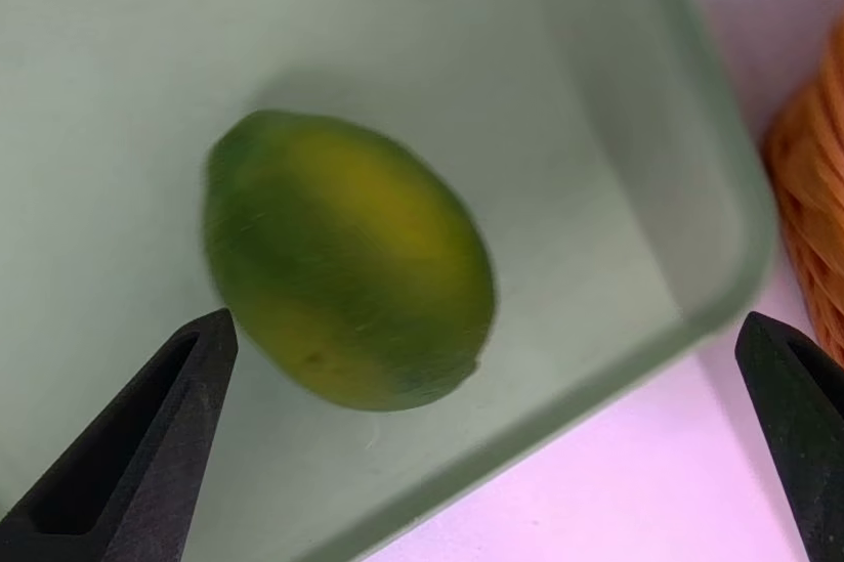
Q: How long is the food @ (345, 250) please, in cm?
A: 8.7
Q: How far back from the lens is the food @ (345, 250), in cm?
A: 14.6
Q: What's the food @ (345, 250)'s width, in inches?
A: 2.3
